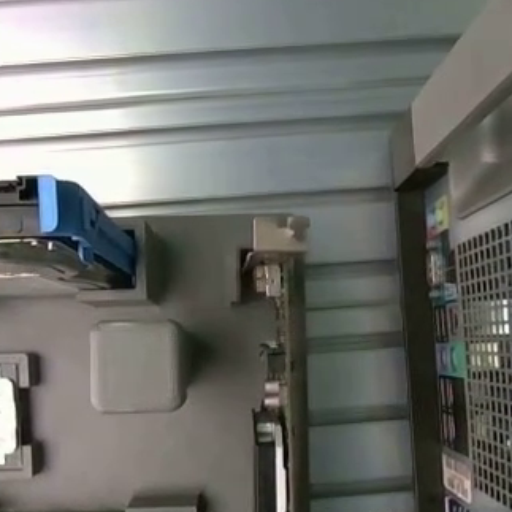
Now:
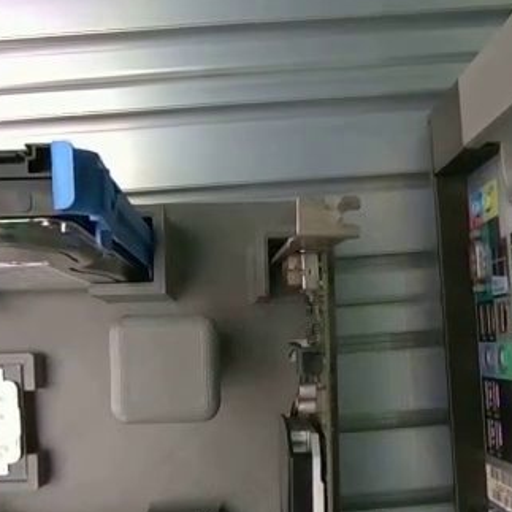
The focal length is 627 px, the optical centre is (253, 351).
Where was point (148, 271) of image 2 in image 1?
[131, 279]
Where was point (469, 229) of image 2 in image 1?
[426, 239]
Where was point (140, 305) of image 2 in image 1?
[123, 309]
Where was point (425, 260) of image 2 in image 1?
[388, 268]
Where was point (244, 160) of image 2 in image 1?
[222, 176]
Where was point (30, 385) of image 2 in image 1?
[25, 383]
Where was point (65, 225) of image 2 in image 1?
[52, 244]
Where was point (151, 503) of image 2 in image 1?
[135, 490]
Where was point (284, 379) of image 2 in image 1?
[254, 377]
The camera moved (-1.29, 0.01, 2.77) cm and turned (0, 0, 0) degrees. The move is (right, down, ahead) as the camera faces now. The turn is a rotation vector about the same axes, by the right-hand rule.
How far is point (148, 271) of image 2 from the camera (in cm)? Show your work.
Same point in image 1: (131, 279)
Lens distortion: small
With the camera's turn undone = (131, 279) rotated by (0, 0, 0) degrees = (131, 279)
Disparity in x = 131 − 148 = -17 px
Pixels from centre = 131 − 253 = -122 px
Depth = (focal length × move right − pixels from centre × move ahead) / disparity = (627 × (-1.29) − (-122) × 2.77) / (-17) = (-808.83 − (-337.94)) / (-17) = -470.89 / (-17) = 27.7 cm
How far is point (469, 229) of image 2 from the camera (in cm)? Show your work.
Same point in image 1: (426, 239)
Lens distortion: small
With the camera's turn undone = (426, 239) rotated by (0, 0, 0) degrees = (426, 239)
Disparity in x = 426 − 469 = -43 px
Pixels from centre = 426 − 253 = 173 px
Depth = (focal length × move right − pixels from centre × move ahead) / disparity = (627 × (-1.29) − 173 × 2.77) / (-43) = (-808.83 − 479.21) / (-43) = -1288.04 / (-43) = 30.0 cm
